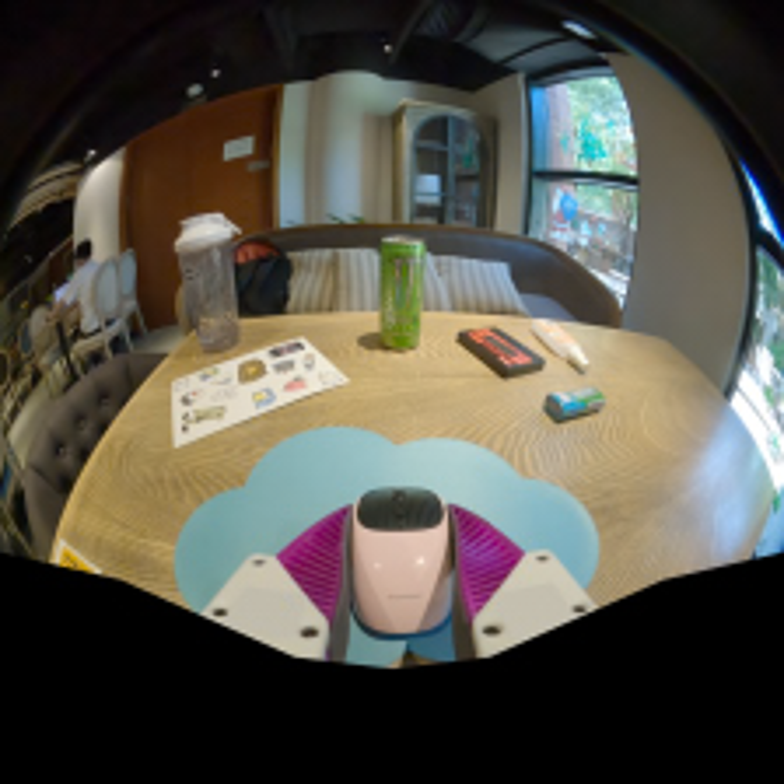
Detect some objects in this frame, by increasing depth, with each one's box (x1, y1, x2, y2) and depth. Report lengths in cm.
1. blue cloud-shaped mat: [175, 427, 598, 665]; 23.8 cm
2. white sticker sheet: [172, 336, 350, 448]; 31.9 cm
3. clear plastic bottle: [175, 214, 242, 354]; 32.6 cm
4. green drink can: [378, 234, 427, 350]; 35.2 cm
5. black red box: [458, 329, 546, 378]; 40.4 cm
6. striped pillow: [336, 248, 452, 312]; 110.1 cm
7. black backpack: [234, 242, 290, 315]; 111.9 cm
8. striped pillow: [434, 256, 528, 315]; 114.8 cm
9. striped pillow: [287, 248, 336, 315]; 122.8 cm
10. glass door cabinet: [396, 102, 494, 228]; 190.8 cm

